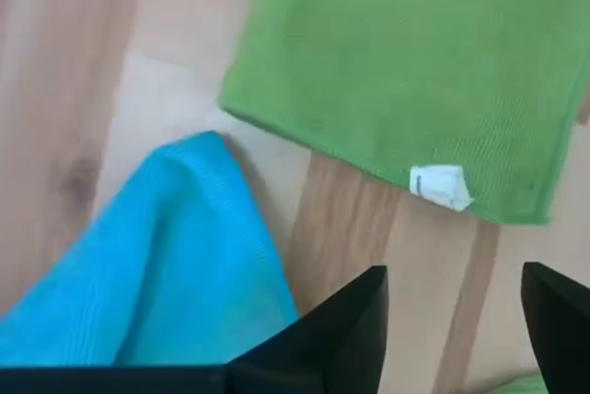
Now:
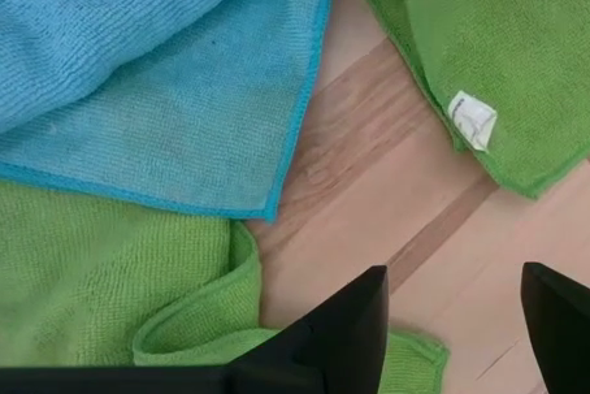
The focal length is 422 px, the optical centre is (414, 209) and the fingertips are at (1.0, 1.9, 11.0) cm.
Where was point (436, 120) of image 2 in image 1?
[407, 194]
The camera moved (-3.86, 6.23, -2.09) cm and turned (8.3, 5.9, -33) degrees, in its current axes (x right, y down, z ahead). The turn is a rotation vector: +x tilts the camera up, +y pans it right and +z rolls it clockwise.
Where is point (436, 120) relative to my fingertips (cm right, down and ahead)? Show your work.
In image 1: (407, 194)
Lens distortion: small
Corrected for the turn = (407, 194) rotated by (-8.3, -5.9, 33) degrees = (358, 238)
Parallax in y = 238 − 120 = 118 px
Pixels from centre = 238 − 209 = 29 px
Depth = (focal length × move down − pixels from centre × move ahead) / parallax = (422 × 6.23 − 29 × (-2.09)) / 118 = (2629.06 − (-60.61)) / 118 = 2689.67 / 118 = 22.8 cm
Right of the camera = (x − centre x) × depth / focal length = (436 − 414) × 22.8 / 422 = 1.2 cm
Down from the camera = (y − centre y) × depth / focal length = (120 − 209) × 22.8 / 422 = -4.8 cm
From the fingertips = (right, down, depth) − fingertips = (1.2, -4.8, 22.8) − (1.0, 1.9, 11.0) = (0.2, -6.7, 11.8) cm
Between the fingers? no
